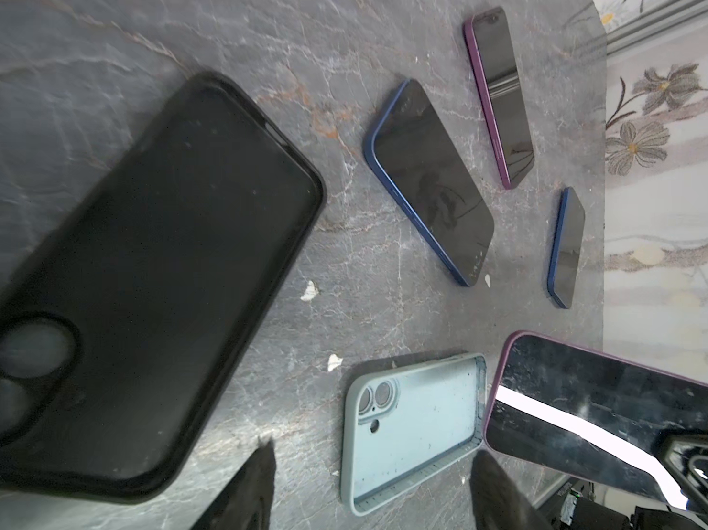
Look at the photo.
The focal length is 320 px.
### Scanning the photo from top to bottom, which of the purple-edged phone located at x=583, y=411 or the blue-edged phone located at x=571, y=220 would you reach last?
the purple-edged phone

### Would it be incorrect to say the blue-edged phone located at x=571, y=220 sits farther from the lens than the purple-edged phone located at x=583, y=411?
no

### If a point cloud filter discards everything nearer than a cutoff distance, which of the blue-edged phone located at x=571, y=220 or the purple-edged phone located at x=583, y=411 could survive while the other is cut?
the blue-edged phone

